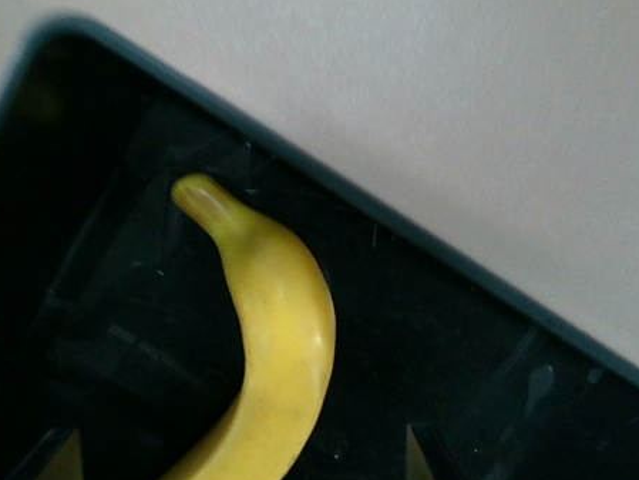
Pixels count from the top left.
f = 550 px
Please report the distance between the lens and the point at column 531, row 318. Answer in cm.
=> 24.9 centimeters or so.
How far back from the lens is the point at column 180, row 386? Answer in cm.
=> Close to 25.5 centimeters.
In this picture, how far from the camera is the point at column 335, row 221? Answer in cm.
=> Depth: 23.6 centimeters.
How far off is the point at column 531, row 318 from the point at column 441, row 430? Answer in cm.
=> 6.7 centimeters
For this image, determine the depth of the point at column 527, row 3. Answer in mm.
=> Maybe 215 millimeters.
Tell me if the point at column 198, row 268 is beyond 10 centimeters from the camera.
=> Yes
